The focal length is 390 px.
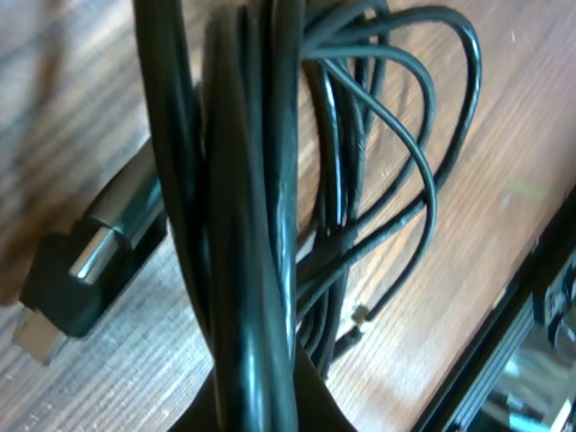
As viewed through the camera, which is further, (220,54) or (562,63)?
(562,63)

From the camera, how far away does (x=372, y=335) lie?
0.227m

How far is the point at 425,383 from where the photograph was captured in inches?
12.23

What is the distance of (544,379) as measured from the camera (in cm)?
122.6

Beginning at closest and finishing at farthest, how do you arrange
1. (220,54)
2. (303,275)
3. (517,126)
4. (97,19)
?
1. (220,54)
2. (97,19)
3. (303,275)
4. (517,126)

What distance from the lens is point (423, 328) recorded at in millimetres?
269

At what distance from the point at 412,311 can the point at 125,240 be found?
20.7cm

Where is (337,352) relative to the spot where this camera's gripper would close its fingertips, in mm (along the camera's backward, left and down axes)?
(-107, -30, 36)

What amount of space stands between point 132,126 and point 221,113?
5.1 centimetres

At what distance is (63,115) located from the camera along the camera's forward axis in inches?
3.52

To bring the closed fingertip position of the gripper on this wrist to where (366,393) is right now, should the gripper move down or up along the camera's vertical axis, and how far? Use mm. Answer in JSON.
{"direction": "down", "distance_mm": 79}

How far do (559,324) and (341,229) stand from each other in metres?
0.334

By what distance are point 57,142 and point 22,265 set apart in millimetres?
33

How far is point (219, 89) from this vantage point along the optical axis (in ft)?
0.203

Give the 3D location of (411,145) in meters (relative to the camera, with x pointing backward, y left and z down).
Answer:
(-0.161, -0.050, -0.029)

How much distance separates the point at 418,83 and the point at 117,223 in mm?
143

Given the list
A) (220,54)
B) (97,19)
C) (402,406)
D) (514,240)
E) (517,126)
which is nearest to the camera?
(220,54)

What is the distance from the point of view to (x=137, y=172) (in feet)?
0.303

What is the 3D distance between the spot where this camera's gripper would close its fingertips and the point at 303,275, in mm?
47

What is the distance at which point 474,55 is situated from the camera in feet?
0.572

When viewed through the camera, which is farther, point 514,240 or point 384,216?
point 514,240

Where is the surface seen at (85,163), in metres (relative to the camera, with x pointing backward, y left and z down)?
(-0.096, 0.051, -0.013)

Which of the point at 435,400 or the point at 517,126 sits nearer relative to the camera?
the point at 517,126

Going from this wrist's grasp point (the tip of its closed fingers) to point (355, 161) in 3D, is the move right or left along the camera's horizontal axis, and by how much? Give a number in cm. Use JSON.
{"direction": "right", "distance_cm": 3.1}

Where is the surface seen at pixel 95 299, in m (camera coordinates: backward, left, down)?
(-0.089, 0.045, 0.020)

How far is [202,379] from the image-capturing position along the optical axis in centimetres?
15.0

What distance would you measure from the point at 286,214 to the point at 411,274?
18.0cm
